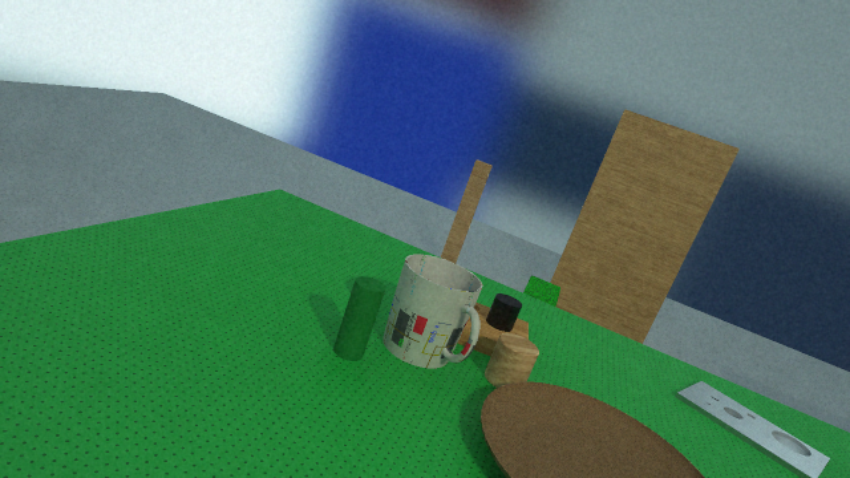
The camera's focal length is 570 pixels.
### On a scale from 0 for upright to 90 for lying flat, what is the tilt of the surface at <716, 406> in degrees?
90

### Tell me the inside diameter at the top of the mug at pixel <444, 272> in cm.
9.4

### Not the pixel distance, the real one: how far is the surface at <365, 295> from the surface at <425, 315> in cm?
8.0

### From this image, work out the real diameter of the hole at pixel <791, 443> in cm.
5.2

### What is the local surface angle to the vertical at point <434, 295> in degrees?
1

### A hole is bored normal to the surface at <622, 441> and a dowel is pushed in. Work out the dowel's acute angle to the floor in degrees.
73

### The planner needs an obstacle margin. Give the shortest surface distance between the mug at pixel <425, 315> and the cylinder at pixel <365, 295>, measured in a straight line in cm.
3.4

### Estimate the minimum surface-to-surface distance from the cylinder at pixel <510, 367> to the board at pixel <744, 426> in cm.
28.2

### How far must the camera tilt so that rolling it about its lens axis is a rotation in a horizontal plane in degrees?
74

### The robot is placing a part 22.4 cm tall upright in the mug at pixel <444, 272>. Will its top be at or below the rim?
No

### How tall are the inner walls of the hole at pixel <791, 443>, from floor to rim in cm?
0.5

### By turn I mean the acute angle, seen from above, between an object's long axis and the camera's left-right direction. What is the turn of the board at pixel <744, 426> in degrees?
46

